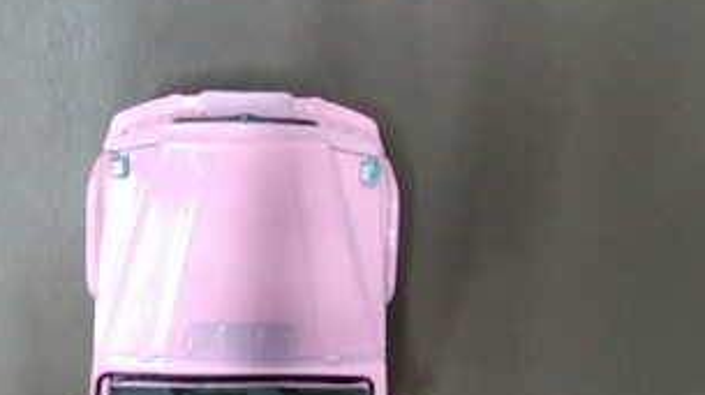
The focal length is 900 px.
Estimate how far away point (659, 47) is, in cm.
16.0
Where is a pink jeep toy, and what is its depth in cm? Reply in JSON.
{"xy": [241, 262], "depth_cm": 13.4}
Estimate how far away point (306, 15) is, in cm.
15.8
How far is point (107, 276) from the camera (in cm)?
13.6
